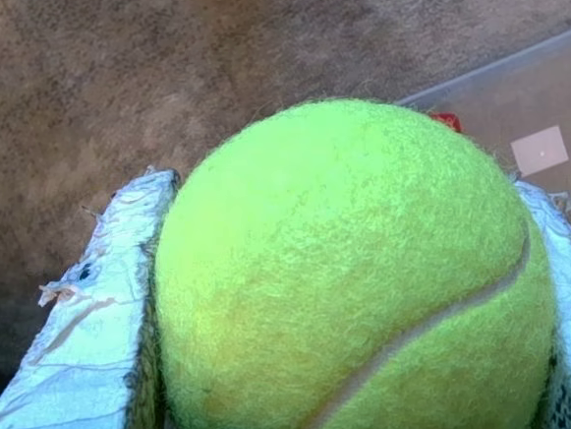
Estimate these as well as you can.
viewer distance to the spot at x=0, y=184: 53.8 centimeters
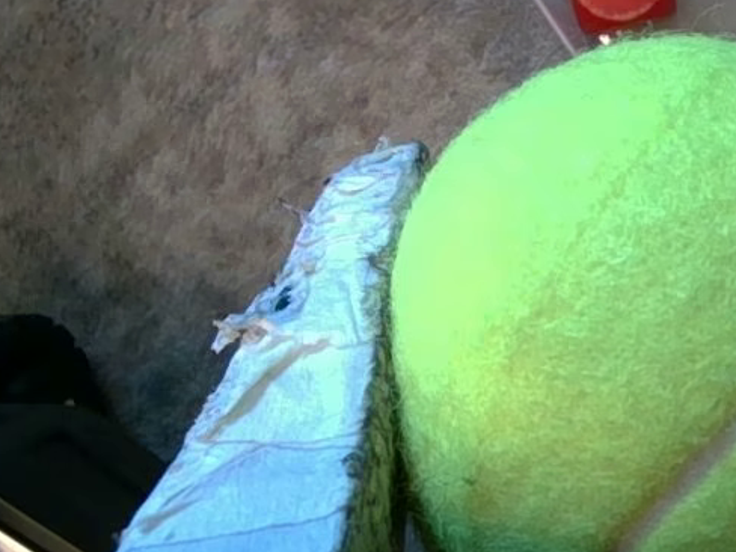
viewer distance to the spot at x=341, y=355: 9.8 centimeters
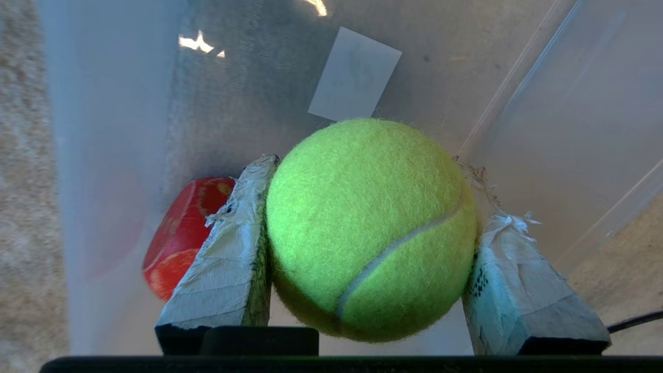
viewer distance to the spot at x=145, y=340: 24.8 centimeters
